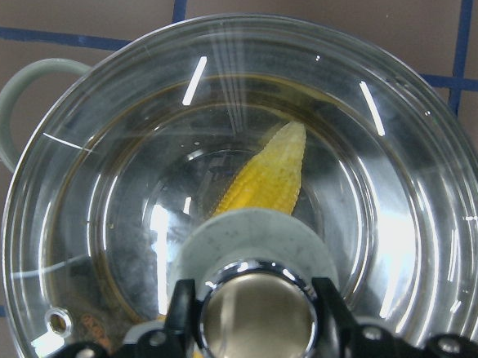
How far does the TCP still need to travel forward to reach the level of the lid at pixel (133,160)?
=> Projected onto the approach axis, the distance from the fingertips to the lid at pixel (133,160) comes to 0.096 m.
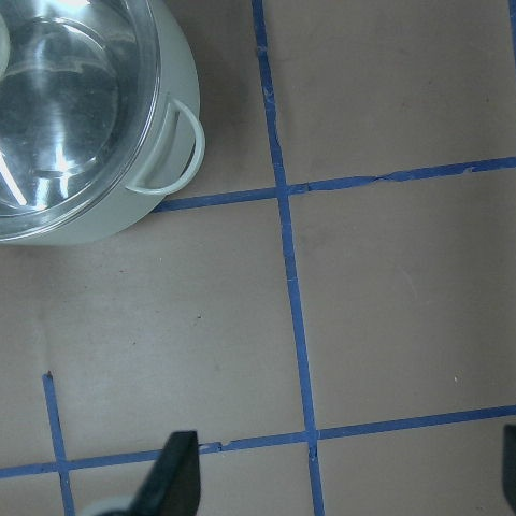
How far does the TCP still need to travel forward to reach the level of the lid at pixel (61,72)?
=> Projected onto the approach axis, the distance from the fingertips to the lid at pixel (61,72) comes to 0.287 m.
